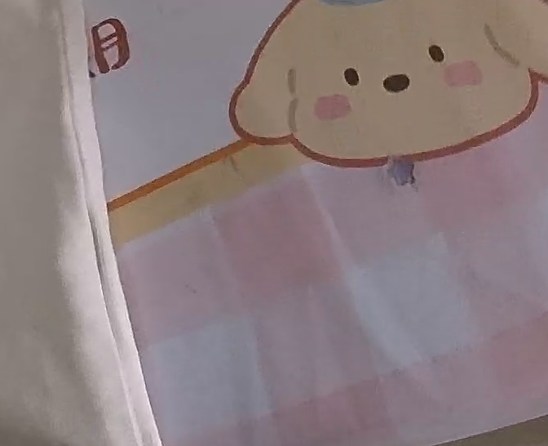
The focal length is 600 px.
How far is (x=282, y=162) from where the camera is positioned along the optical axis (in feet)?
0.528

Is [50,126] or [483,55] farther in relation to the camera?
[50,126]

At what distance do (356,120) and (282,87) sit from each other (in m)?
0.024

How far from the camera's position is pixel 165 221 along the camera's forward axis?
16.5 centimetres

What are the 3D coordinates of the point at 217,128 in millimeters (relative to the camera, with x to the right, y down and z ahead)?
(-15, -27, 171)

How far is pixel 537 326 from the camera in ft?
0.421

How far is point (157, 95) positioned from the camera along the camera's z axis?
0.182m

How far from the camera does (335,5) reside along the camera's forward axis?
0.577 feet

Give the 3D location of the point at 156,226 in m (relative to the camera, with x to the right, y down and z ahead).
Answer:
(-0.032, 0.001, 0.165)

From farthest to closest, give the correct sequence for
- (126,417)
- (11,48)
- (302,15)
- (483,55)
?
(11,48)
(302,15)
(483,55)
(126,417)

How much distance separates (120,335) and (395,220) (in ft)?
0.243

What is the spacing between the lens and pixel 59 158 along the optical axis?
0.576ft

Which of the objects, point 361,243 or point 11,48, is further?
point 11,48

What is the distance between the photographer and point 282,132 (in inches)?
6.48

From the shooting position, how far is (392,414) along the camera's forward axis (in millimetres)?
129

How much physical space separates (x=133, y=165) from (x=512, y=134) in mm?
106

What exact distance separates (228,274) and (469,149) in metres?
0.070

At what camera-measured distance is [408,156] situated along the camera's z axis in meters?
0.152

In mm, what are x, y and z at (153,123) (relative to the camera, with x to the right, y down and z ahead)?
(-34, -30, 178)

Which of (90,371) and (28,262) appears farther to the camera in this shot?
(28,262)

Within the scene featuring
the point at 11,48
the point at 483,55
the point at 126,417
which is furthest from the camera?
the point at 11,48

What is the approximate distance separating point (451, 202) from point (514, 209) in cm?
1.6

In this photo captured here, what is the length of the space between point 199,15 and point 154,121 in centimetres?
4.1
